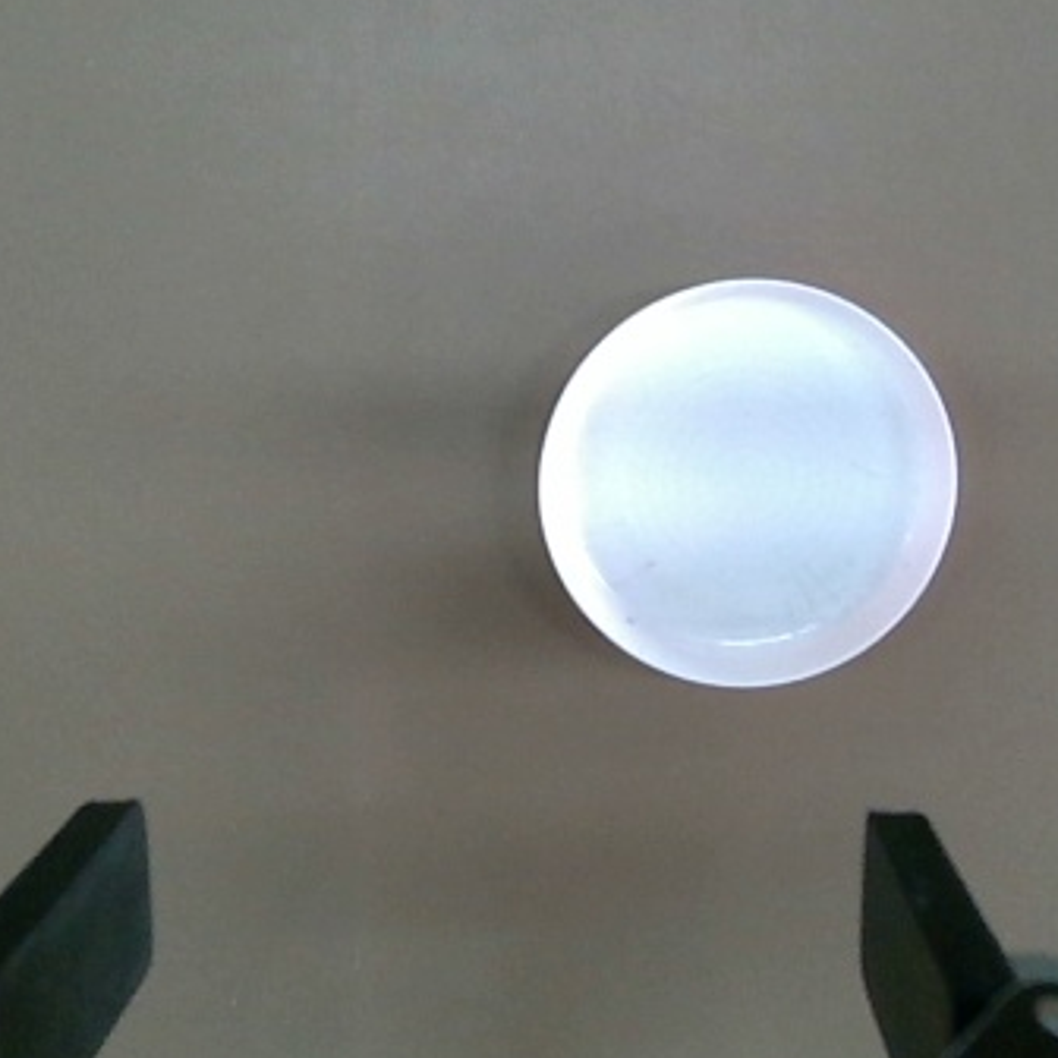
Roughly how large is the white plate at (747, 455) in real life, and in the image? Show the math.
Actual size ≈ 18.4 cm
Edge pixels: (540, 483), (955, 483)
Size in pixels = 955 - 540 = 415 px
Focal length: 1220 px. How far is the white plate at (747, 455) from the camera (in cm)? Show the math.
Depth = focal length × actual size / size in pixels = 1220 × 18.4 / 415 = 54.1 cm
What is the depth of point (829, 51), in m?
0.529
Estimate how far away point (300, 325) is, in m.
0.544
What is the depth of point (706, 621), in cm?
56.1
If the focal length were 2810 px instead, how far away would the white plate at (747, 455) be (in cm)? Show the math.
Depth = focal length × actual size / size in pixels = 2810 × 18.4 / 415 = 124.6 cm
